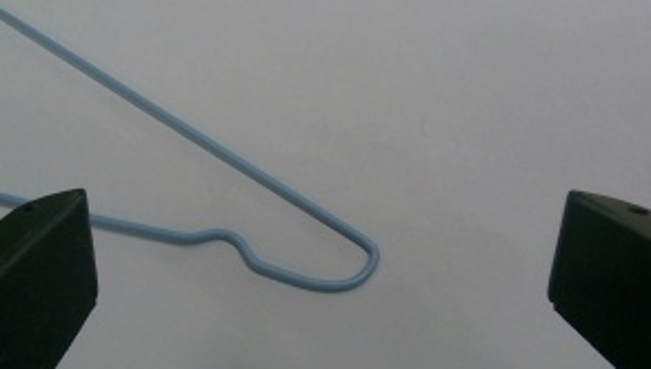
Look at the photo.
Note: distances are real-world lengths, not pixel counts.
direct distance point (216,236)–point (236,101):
8.8 cm
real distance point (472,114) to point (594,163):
6.5 cm
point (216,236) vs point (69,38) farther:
point (69,38)
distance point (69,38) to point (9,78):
4.7 cm
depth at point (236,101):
28.0 cm
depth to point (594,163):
26.1 cm
